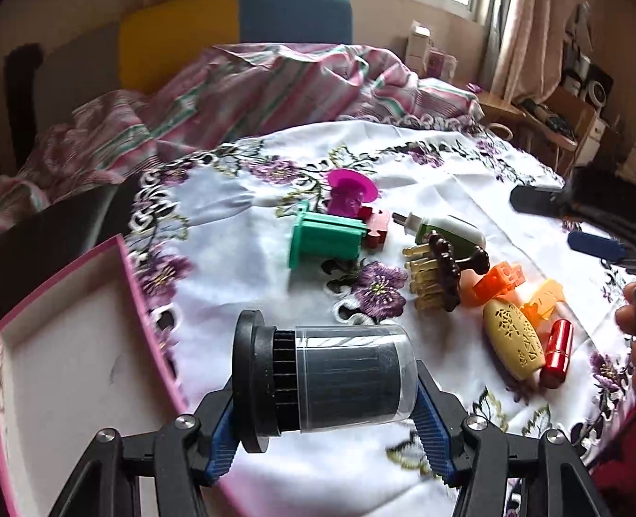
<question>Work out whether the surface at column 84, row 234 or the surface at column 241, row 359 is the more distant one. Use a full sentence.</question>
<answer>Between the surface at column 84, row 234 and the surface at column 241, row 359, the more distant from the lens is the surface at column 84, row 234.</answer>
<question>which one is more distant the surface at column 175, row 107 or the jar at column 332, row 378
Use a full sentence.</question>
<answer>Ranking the surface at column 175, row 107 and the jar at column 332, row 378 by depth, the farther comes out as the surface at column 175, row 107.</answer>
<question>From the viewpoint of this shot, is the surface at column 155, row 376 under 300 mm away? True or false?</question>
<answer>True.</answer>
<question>Give me the range from the camera to the surface at column 388, row 437. Use mm. Use a full sentence.</question>
<answer>The distance between the camera and the surface at column 388, row 437 comes out to 148 mm.</answer>
